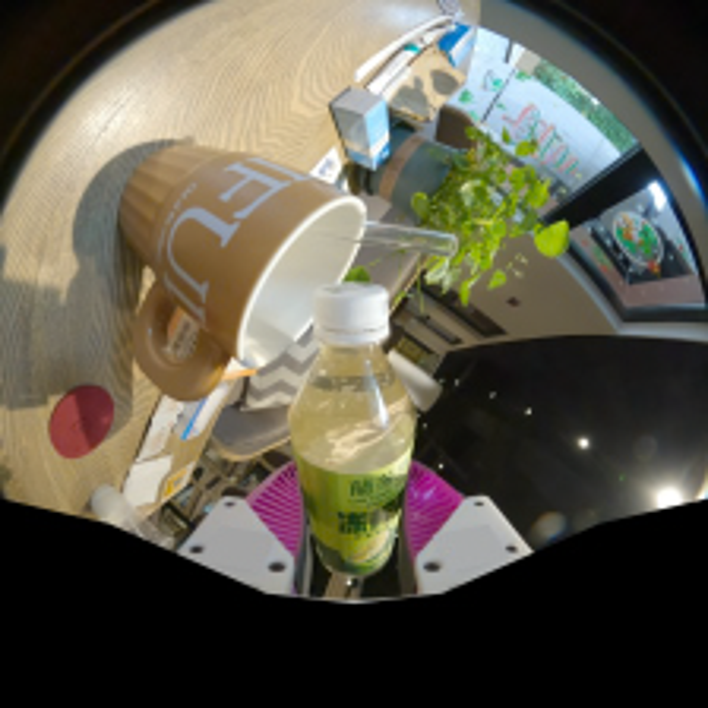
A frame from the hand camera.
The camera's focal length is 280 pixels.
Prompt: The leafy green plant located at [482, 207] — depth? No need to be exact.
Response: Maybe 27 cm.

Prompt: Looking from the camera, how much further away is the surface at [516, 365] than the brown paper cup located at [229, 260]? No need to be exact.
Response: 316 cm farther.

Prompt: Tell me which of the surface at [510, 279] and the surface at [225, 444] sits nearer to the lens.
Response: The surface at [225, 444].

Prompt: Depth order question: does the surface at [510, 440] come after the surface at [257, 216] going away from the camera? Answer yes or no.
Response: yes

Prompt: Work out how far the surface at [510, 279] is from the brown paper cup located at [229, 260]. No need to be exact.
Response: roughly 261 cm

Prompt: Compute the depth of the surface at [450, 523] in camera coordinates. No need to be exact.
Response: The depth is 8 cm.

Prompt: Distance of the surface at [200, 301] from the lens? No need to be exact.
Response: Somewhere near 9 cm.

